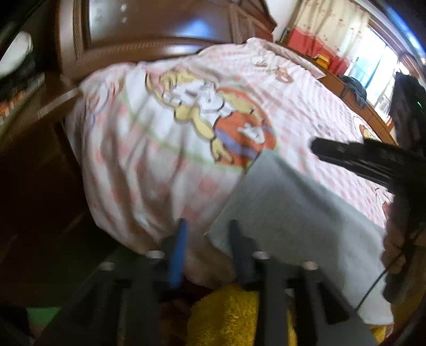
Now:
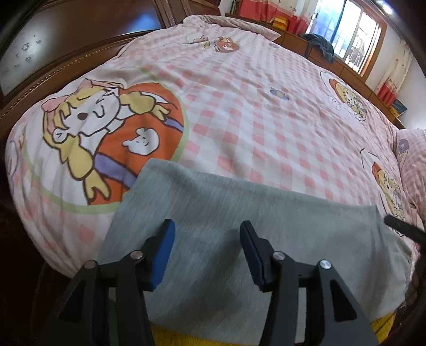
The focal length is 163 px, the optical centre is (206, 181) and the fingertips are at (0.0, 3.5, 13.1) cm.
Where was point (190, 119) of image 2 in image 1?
[276, 129]
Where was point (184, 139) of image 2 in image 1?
[277, 142]
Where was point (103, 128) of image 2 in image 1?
[215, 111]
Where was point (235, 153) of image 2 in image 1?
[306, 163]
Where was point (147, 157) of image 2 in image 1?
[260, 145]
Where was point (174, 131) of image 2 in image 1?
[270, 135]
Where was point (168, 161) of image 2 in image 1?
[275, 154]
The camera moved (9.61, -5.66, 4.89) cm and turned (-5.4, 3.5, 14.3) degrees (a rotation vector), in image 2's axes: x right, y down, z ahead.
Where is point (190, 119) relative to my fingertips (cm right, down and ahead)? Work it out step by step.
Match in image 1: (276, 129)
Lens distortion: too large to triangulate
Depth: about 19.3 cm
Right of the camera: about -2.0 cm
Down from the camera: about -7.8 cm
Offset = (right, down, depth) - fingertips = (-2.0, -7.8, 19.3) - (0.0, 3.5, 13.1) = (-2.0, -11.3, 6.2) cm
Is that point where the fingertips would close? no
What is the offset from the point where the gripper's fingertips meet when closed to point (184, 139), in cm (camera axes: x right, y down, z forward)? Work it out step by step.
Match in image 1: (277, 142)
Lens distortion: too large to triangulate
Depth: about 16.9 cm
Right of the camera = (x - centre x) * depth / focal length = (184 - 206) * 16.9 / 163 = -2.3 cm
Down from the camera = (y - centre y) * depth / focal length = (139 - 181) * 16.9 / 163 = -4.4 cm
Offset = (right, down, depth) - fingertips = (-2.3, -4.4, 16.9) - (0.0, 3.5, 13.1) = (-2.3, -7.9, 3.8) cm
Is that point where the fingertips would close? no
